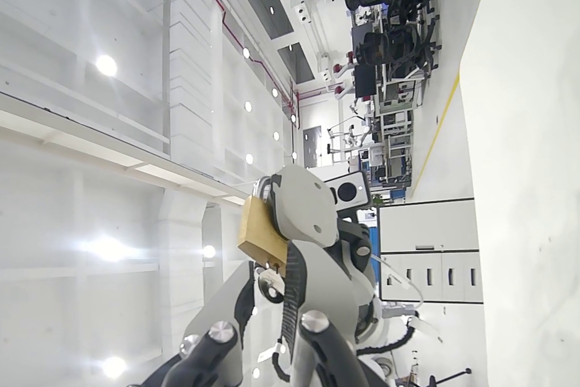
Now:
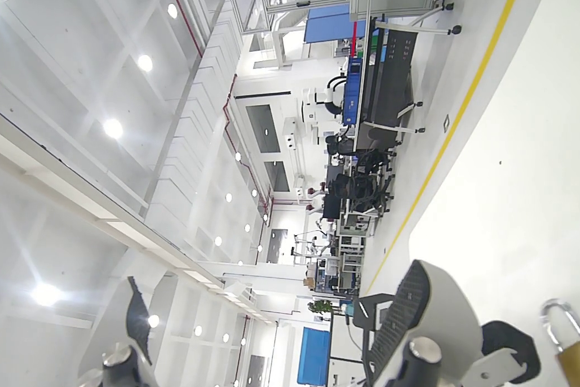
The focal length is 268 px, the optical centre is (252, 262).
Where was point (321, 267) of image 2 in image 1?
[365, 158]
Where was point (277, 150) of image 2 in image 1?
[289, 29]
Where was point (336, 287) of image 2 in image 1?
[384, 177]
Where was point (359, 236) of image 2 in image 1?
[404, 109]
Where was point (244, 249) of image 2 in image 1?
[278, 161]
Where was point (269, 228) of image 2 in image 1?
[300, 130]
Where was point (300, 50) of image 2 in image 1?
out of view
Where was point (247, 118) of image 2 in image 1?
[245, 0]
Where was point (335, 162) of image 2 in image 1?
[361, 22]
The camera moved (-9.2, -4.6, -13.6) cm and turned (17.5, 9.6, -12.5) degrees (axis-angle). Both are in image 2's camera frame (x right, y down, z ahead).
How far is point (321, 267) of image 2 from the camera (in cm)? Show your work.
Match in image 1: (365, 158)
Lens distortion: small
Corrected for the turn = (365, 158) rotated by (-17.5, -9.6, 12.5) degrees = (320, 266)
Shift in x = 320 − 321 = -1 px, too small to triangulate
Depth ≈ 644.9 cm
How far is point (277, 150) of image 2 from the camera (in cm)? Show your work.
Match in image 1: (289, 29)
Lens distortion: too large to triangulate
Depth ≈ 736.4 cm
